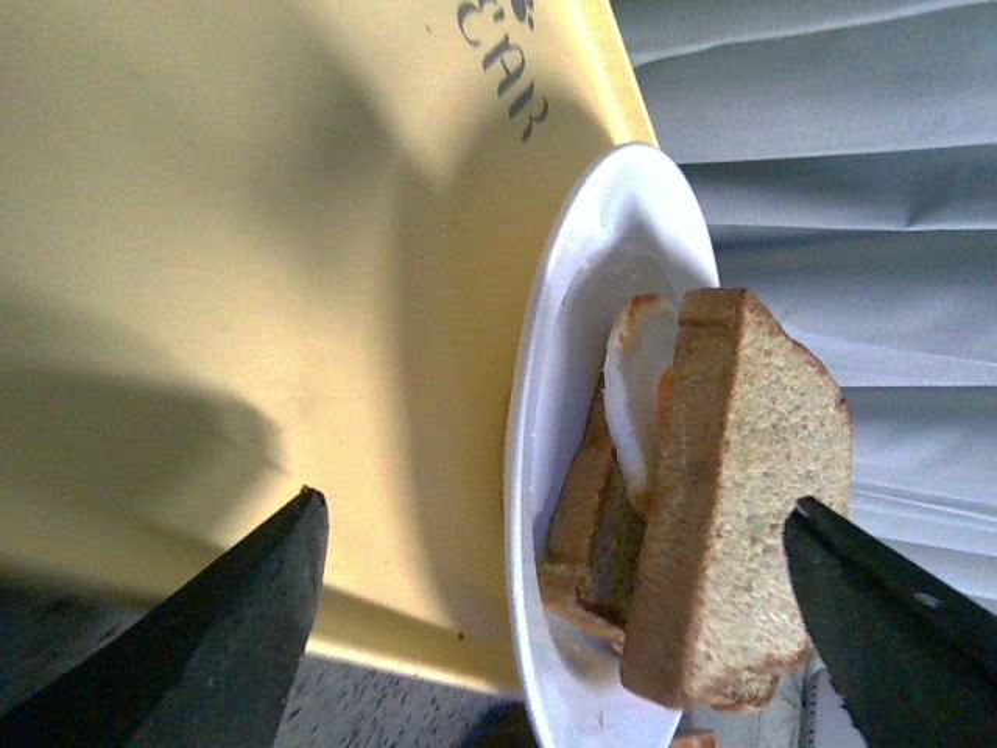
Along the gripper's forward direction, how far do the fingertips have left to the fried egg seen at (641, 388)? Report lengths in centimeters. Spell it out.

nine centimetres

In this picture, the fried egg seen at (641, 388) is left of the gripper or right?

right

